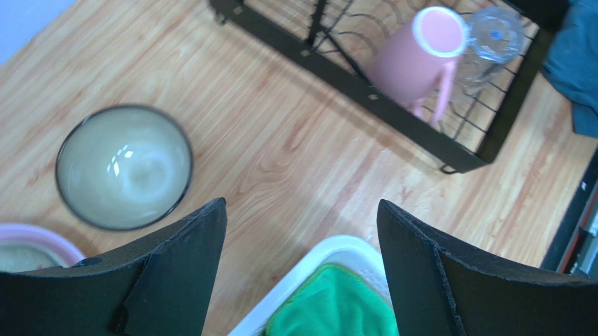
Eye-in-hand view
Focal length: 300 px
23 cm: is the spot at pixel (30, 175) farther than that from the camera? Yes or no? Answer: yes
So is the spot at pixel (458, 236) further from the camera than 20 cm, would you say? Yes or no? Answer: yes
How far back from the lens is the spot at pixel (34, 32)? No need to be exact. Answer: 38 cm
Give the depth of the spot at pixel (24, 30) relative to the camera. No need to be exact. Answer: 37 cm
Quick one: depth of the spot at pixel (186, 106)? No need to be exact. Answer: 38 cm
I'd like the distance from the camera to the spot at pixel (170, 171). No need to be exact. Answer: 35 cm
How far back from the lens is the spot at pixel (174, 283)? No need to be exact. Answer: 9 cm
